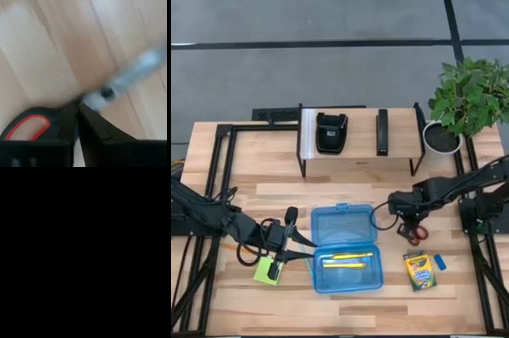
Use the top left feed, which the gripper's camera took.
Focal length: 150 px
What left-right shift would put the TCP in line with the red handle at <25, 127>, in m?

left by 0.045 m

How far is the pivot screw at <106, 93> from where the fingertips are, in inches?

1.5 in

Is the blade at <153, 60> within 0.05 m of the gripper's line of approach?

no

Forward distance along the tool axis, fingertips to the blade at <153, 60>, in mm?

29 mm

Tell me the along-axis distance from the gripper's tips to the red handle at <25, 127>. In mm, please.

23 mm

